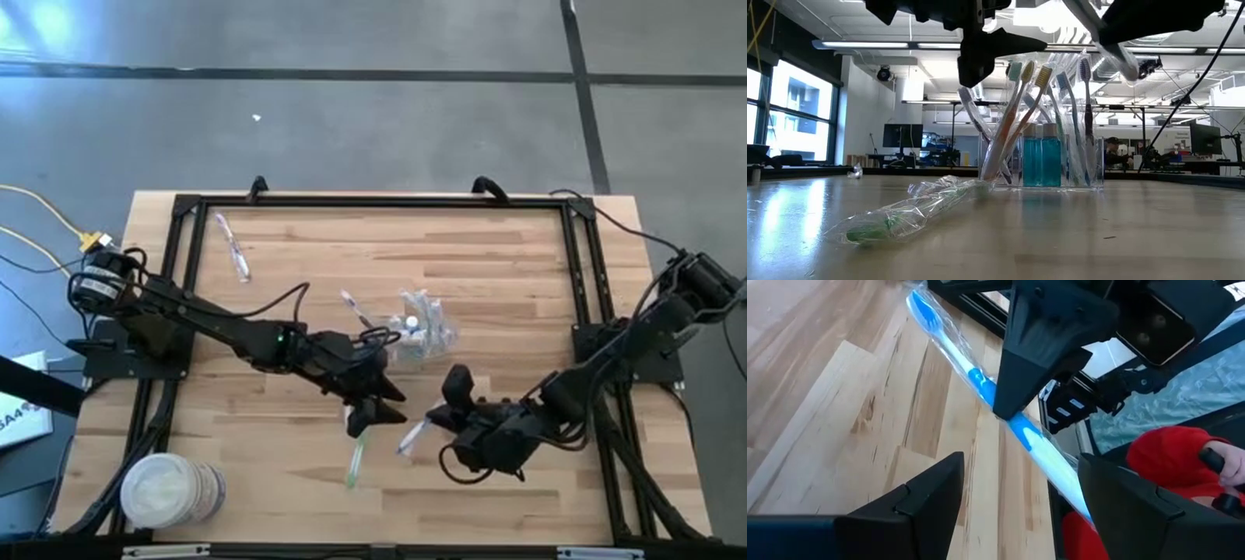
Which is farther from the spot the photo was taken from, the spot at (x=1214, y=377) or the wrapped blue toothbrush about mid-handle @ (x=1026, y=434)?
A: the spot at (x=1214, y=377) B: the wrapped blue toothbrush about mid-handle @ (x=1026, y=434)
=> A
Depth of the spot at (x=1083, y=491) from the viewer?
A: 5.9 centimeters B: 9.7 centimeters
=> B
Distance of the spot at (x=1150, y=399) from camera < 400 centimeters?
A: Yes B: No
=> A
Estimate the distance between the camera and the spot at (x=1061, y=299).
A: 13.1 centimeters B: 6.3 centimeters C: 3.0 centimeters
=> A
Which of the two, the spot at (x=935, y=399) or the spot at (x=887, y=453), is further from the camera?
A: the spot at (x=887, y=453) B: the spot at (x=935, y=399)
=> B
